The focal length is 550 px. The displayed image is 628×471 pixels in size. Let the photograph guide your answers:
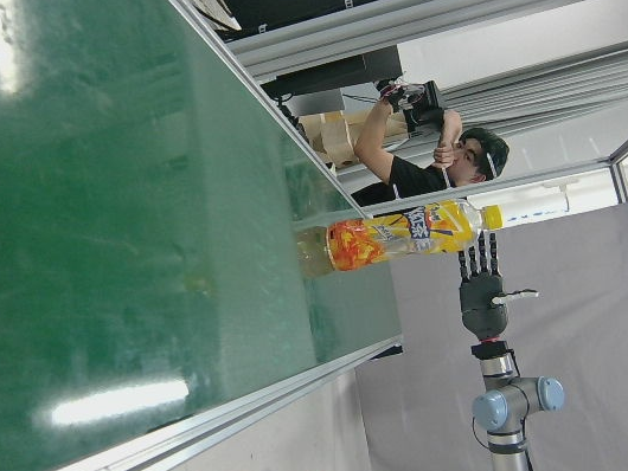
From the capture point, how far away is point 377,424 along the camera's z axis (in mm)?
1727

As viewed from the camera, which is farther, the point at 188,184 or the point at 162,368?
the point at 188,184

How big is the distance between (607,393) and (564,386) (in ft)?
0.374

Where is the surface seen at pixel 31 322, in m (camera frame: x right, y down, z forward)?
(-0.092, 0.028, 0.179)

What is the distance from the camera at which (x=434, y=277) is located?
1739 mm

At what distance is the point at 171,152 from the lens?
0.307 m

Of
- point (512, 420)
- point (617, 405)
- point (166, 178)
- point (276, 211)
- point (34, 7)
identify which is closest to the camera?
point (34, 7)

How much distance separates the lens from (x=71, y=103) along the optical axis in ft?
0.733

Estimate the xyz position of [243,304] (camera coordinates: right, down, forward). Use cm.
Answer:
(-4.8, 4.8, 37.8)

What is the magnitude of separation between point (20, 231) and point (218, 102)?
247mm

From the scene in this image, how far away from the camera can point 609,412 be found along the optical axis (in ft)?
5.154

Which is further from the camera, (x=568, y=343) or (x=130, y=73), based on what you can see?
(x=568, y=343)

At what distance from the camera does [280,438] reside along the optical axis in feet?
3.198

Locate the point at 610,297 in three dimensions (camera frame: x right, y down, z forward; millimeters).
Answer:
(875, 183, 1609)

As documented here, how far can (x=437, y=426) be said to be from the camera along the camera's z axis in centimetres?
167.5

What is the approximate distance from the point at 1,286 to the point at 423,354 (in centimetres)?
164.3

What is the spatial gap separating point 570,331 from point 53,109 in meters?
1.693

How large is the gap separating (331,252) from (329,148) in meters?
1.384

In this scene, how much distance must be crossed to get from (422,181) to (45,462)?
5.944 feet

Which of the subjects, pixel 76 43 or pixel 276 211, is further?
pixel 276 211

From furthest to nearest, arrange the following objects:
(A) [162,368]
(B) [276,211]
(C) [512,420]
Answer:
(C) [512,420], (B) [276,211], (A) [162,368]

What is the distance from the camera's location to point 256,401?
36.5 centimetres

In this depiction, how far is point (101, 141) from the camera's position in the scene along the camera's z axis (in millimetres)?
239
